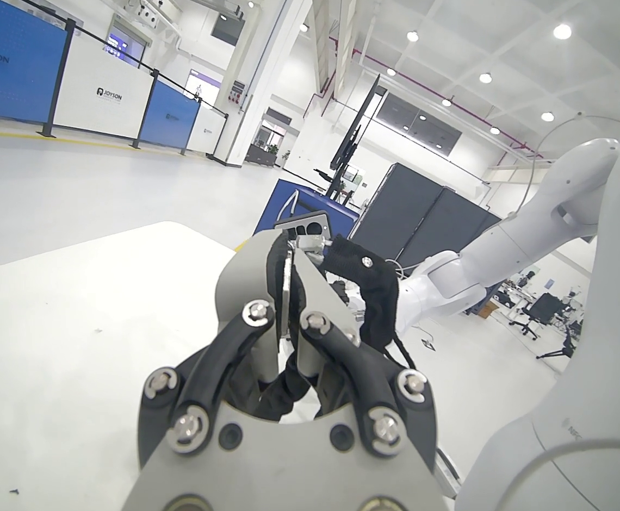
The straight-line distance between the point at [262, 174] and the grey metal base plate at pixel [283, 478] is 21.7 ft.
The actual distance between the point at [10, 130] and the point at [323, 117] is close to 20.1 ft.
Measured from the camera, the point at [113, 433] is 0.8 ft away.
